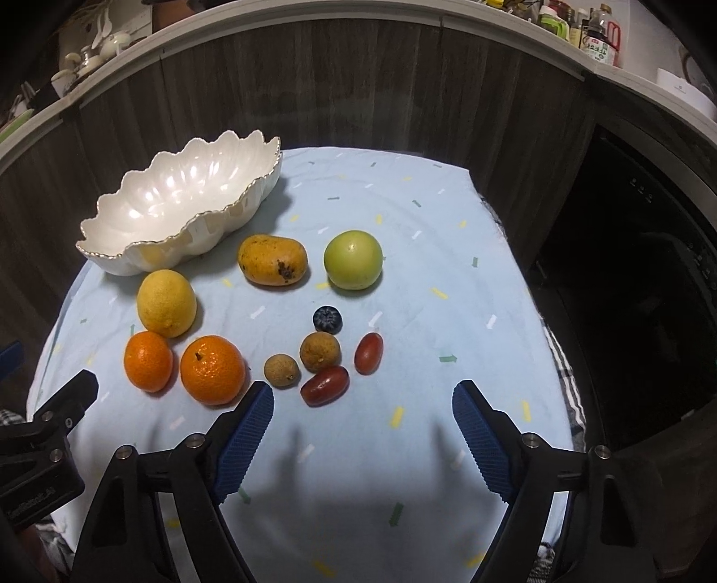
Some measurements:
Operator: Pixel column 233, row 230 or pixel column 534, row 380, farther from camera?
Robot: Pixel column 233, row 230.
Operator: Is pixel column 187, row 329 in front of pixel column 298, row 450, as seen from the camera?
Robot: No.
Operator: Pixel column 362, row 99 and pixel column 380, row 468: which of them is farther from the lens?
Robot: Pixel column 362, row 99.
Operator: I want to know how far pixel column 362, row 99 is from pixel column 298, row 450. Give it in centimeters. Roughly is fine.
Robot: Approximately 58 cm.
